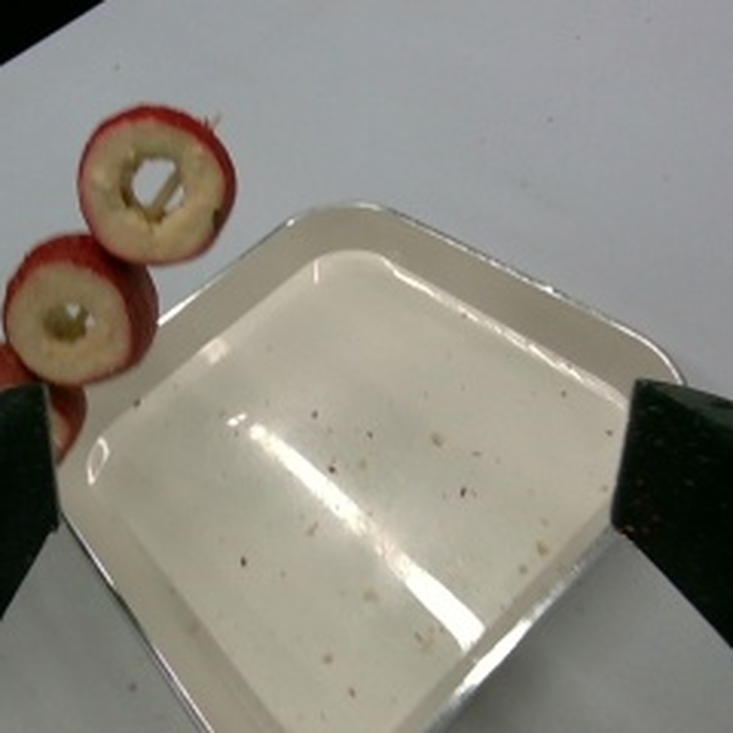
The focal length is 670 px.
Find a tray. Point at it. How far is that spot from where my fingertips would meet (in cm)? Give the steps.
Where the fingertips would meet: pixel (326, 404), depth ~ 11.2 cm
Tray: pixel (340, 468), depth ~ 19.7 cm
Ahead = object depth - fingertip depth = 19.7 - 11.2 = 8.5 cm
Right of the fingertips ~ 1.1 cm
Down from the fingertips ~ 2.4 cm
Total distance = sqrt(ahead**2 + right**2 + down**2) = sqrt(8.5**2 + 1.1**2 + 2.4**2) = 8.9 cm
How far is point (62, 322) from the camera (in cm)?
13.2
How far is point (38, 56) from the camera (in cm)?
46.5
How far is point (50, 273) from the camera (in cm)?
12.7
